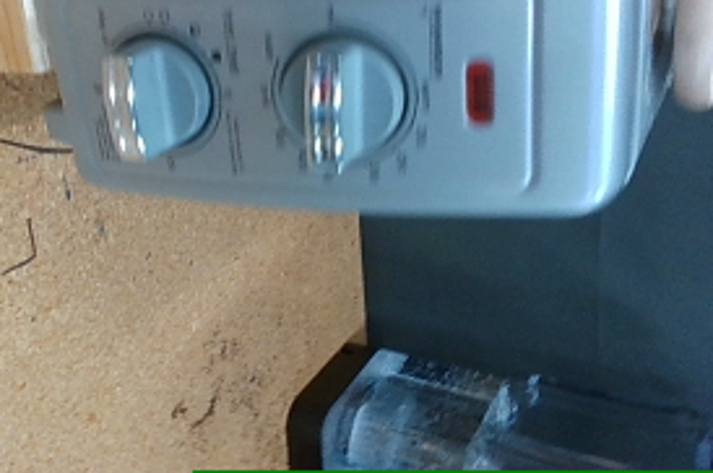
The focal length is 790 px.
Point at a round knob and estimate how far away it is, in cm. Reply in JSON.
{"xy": [157, 84], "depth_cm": 23.7}
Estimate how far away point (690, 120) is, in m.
0.508
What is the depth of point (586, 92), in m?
0.214
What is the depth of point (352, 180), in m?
0.239
